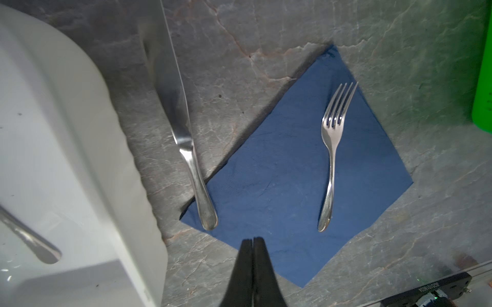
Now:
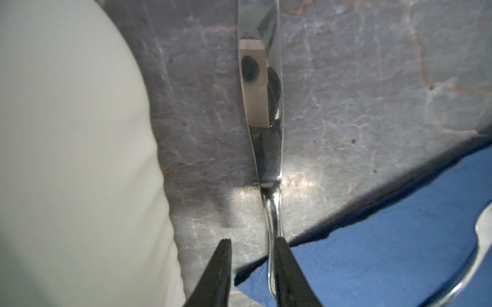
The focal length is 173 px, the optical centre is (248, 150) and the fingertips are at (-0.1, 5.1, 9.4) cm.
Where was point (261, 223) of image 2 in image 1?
[184, 166]
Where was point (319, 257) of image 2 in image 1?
[232, 183]
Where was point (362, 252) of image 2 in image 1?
[258, 172]
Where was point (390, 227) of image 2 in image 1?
[265, 148]
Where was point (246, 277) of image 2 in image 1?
[186, 210]
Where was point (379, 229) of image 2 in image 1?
[259, 151]
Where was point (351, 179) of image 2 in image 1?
[230, 121]
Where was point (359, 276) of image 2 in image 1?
[265, 192]
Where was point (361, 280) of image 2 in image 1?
[268, 195]
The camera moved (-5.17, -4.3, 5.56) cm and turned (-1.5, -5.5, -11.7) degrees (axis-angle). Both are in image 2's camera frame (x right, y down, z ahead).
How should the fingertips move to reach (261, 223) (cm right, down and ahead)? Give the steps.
In image 1: (184, 166)
Lens distortion: small
With the camera's turn undone = (184, 166) rotated by (1.5, 5.5, 11.7) degrees = (201, 150)
Parallax in y = 150 - 223 = -73 px
Pixels from centre = 150 - 150 = 0 px
Depth = (focal length · move down - pixels from centre · move ahead) / parallax = (173 · (-4.3) - 0 · 5.56) / (-73) = (-743.9 - 0) / (-73) = -743.9 / (-73) = 10.2 cm
Right of the camera ≈ 0.8 cm
Down from the camera ≈ 4.0 cm
From the fingertips = (right, down, depth) - fingertips = (0.8, 4.0, 10.2) - (-0.1, 5.1, 9.4) = (0.9, -1.1, 0.8) cm
Between the fingers? maybe
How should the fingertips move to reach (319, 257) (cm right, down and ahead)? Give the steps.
In image 1: (232, 183)
Lens distortion: small
With the camera's turn undone = (232, 183) rotated by (1.5, 5.5, 11.7) degrees = (243, 176)
Parallax in y = 176 - 257 = -81 px
Pixels from centre = 176 - 150 = 26 px
Depth = (focal length · move down - pixels from centre · move ahead) / parallax = (173 · (-4.3) - 26 · 5.56) / (-81) = (-743.9 - 144.56) / (-81) = -888.46 / (-81) = 11.0 cm
Right of the camera ≈ 4.5 cm
Down from the camera ≈ 6.4 cm
From the fingertips = (right, down, depth) - fingertips = (4.5, 6.4, 11.0) - (-0.1, 5.1, 9.4) = (4.6, 1.3, 1.6) cm
Between the fingers? no
